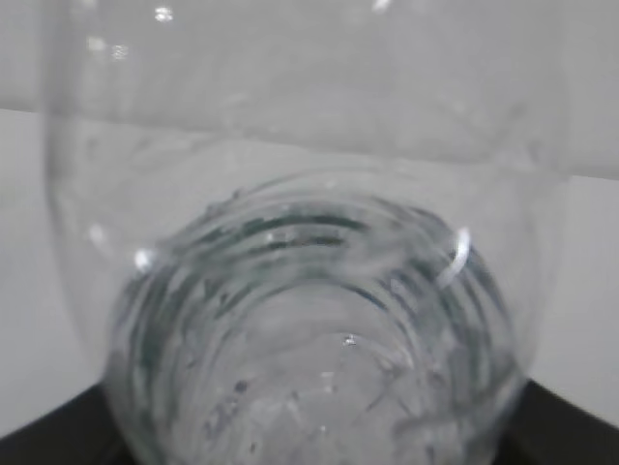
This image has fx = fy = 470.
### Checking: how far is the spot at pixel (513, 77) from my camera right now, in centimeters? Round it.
Its depth is about 37 cm.

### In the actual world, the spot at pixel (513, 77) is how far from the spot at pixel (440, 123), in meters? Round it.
Straight line: 0.07 m.

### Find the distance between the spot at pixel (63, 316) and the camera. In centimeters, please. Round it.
About 27 cm.

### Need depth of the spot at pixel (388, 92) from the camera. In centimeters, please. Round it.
Roughly 40 cm.

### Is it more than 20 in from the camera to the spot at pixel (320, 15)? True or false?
False.

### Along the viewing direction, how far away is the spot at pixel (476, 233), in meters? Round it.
0.32 m.

